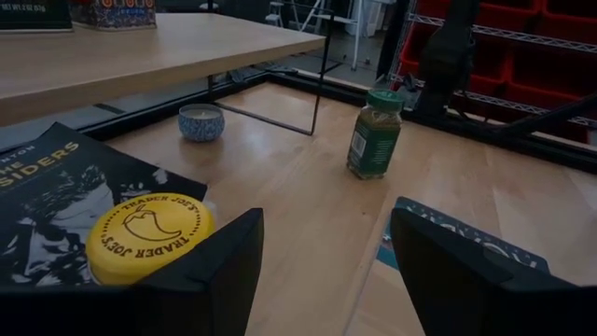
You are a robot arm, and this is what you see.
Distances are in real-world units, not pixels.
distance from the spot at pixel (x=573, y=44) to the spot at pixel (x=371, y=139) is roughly 1682 mm
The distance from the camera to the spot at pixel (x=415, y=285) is 88 mm.
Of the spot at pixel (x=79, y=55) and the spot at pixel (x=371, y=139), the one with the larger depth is the spot at pixel (x=371, y=139).
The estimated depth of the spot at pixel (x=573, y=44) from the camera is 1405 mm.
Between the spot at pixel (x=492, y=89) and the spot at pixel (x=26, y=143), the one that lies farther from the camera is the spot at pixel (x=492, y=89).
